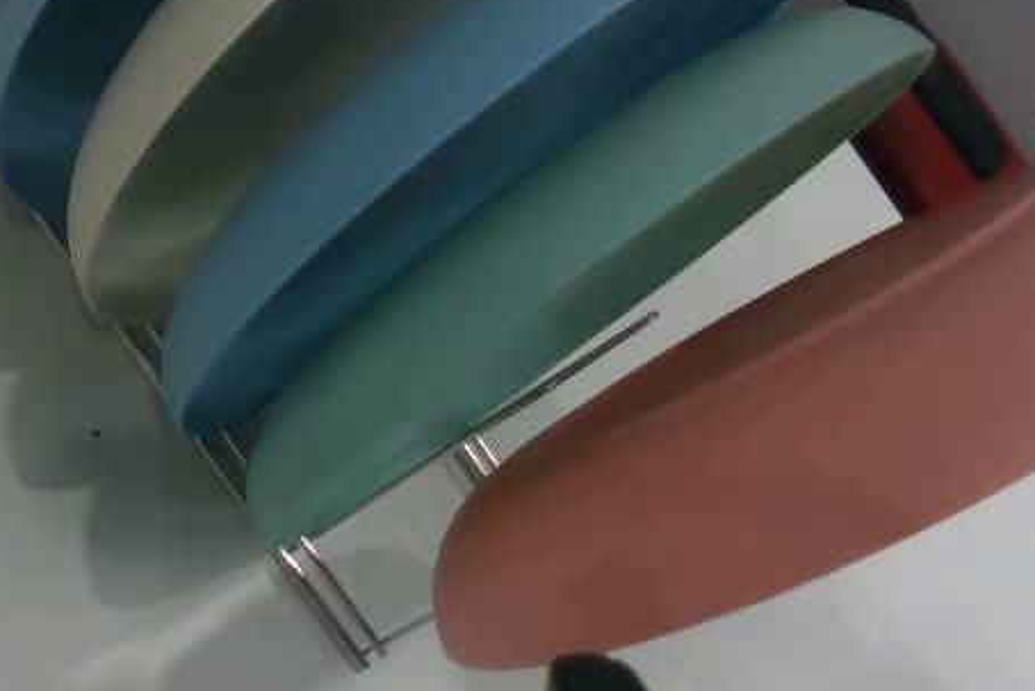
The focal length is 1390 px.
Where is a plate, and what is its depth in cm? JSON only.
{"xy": [701, 153], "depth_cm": 25.0}
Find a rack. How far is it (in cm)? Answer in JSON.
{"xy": [302, 564], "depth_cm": 39.6}
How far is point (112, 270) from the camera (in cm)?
33.8
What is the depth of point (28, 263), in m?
0.39
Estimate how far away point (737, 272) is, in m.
0.58
